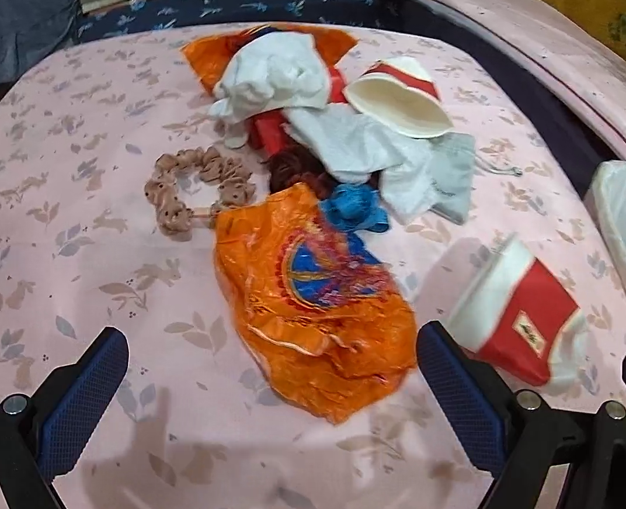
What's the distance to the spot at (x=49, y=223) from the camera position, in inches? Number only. 8.4
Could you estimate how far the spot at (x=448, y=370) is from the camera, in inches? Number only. 3.8
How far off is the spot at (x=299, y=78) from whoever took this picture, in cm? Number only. 22.7
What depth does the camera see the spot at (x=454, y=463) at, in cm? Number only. 15.8
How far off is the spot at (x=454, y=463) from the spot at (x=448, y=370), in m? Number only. 0.106
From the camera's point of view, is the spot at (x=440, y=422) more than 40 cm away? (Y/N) N
